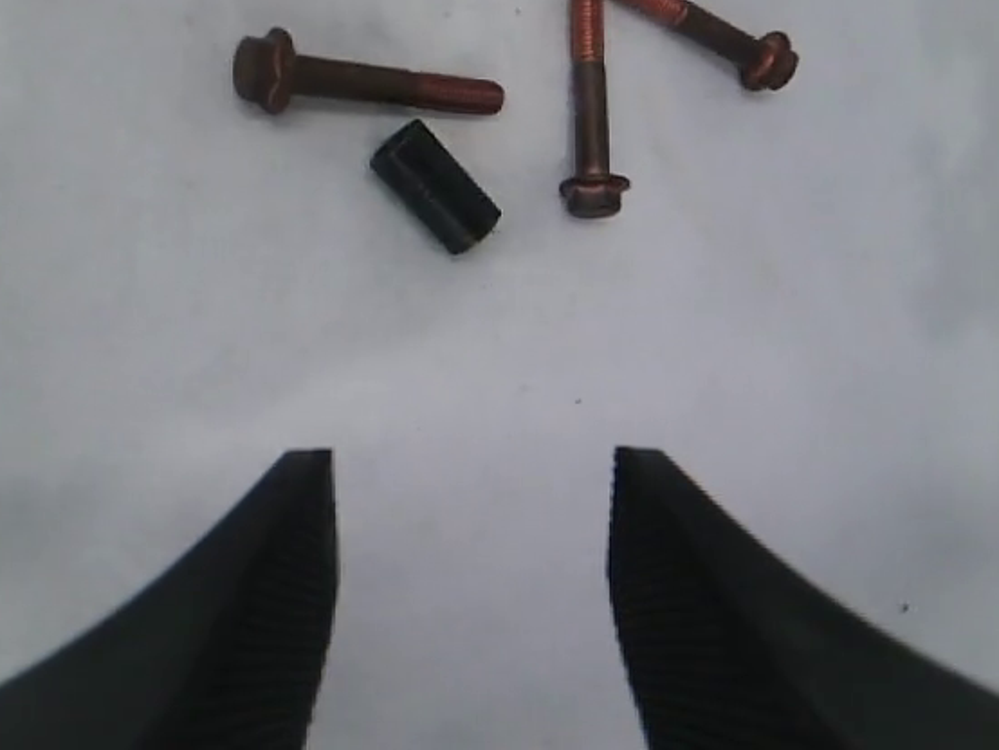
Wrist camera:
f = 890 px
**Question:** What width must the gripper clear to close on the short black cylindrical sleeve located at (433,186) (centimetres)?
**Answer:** around 1.8 cm

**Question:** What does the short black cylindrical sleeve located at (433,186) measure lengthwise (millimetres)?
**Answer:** around 36 mm

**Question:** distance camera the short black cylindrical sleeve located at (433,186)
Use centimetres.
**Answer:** around 22.4 cm

